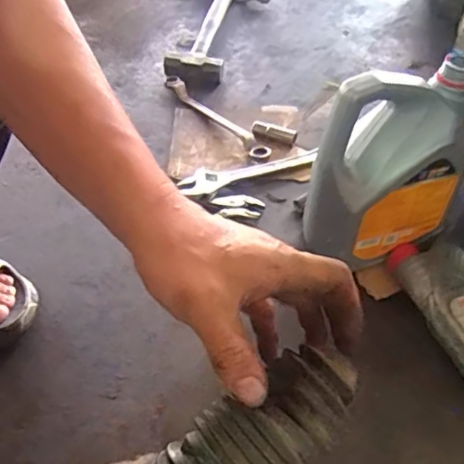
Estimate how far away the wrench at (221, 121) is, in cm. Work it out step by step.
Opposite edges: (167, 77), (267, 159)
Actual size across the line of sight ≈ 23.5 cm
Size in pixels = √((267 − 167)² + (159 − 77)²) = 129 px
Focal length ≈ 550 px
Distance from the camera = focal length × actual size / size in pixels = 550 × 23.5 / 129 = 100.2 cm
